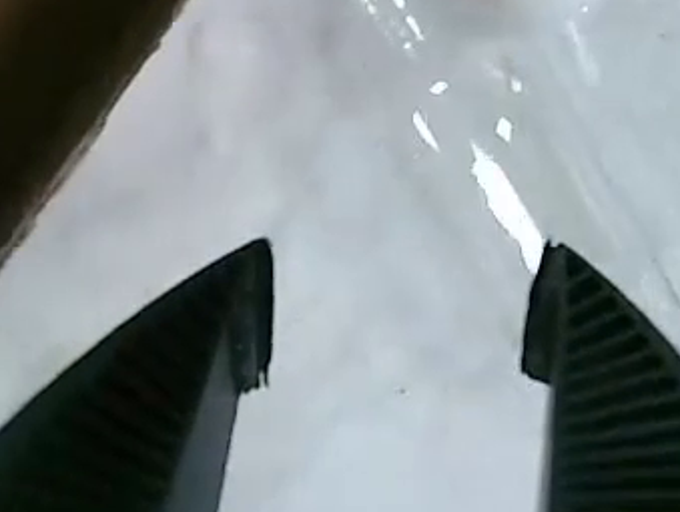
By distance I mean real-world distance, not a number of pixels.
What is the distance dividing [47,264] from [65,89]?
0.040 m

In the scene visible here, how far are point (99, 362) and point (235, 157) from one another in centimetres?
10.5

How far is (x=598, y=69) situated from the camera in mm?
209

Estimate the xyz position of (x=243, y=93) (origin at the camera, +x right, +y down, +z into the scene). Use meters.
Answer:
(-0.022, -0.037, 0.202)

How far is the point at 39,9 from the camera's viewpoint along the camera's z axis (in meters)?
0.190

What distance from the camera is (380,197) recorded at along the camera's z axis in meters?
0.214

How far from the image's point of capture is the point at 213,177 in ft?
0.679

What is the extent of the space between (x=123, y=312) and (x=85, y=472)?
0.127 metres

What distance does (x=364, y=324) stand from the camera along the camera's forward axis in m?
0.223

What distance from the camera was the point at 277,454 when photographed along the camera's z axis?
232 millimetres

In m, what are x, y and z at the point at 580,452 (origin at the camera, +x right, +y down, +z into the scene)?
(0.026, 0.021, 0.099)

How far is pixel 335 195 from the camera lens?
0.212 m

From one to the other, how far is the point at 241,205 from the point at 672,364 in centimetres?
12.0

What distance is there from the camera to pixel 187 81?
19.9 cm

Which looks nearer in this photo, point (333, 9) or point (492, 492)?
point (333, 9)

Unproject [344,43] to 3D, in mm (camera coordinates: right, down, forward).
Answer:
(1, -48, 201)

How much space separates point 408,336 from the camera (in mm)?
225

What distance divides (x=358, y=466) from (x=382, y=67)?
102 millimetres

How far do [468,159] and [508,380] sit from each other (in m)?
0.059
